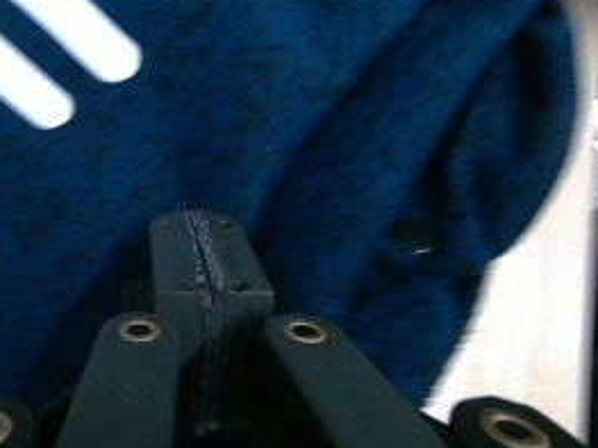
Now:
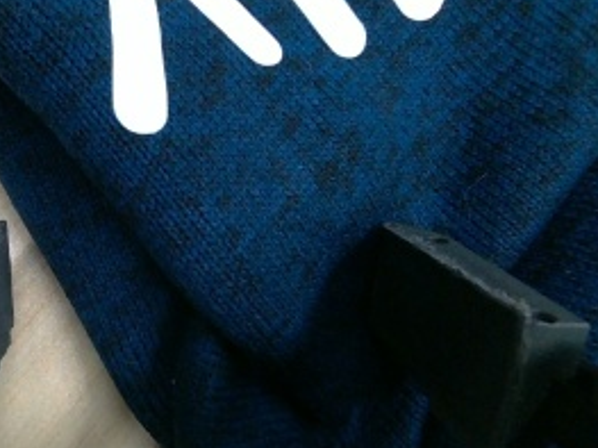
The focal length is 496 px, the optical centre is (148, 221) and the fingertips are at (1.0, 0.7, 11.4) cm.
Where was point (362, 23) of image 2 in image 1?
[68, 93]
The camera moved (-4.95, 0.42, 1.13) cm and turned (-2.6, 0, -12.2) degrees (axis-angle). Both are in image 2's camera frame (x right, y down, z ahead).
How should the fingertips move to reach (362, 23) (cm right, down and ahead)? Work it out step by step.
Match in image 1: (68, 93)
Lens distortion: small
Corrected for the turn = (68, 93) rotated by (2.6, 0, 12.2) degrees = (99, 55)
Shift in x = 99 - 362 = -263 px
Pixels from centre = 99 - 148 = -49 px
Depth = (focal length * move right - pixels from centre * move ahead) / shift = (496 * (-4.95) - (-49) * 1.13) / (-263) = (-2455.2 - (-55.37)) / (-263) = -2399.83 / (-263) = 9.1 cm
Right of the camera = (x - centre x) * depth / focal length = (362 - 148) * 9.1 / 496 = 3.9 cm
Down from the camera = (y - centre y) * depth / focal length = (23 - 221) * 9.1 / 496 = -3.6 cm
Offset = (right, down, depth) - fingertips = (3.9, -3.6, 9.1) - (1.0, 0.7, 11.4) = (2.9, -4.3, -2.3) cm
Between the fingers? no
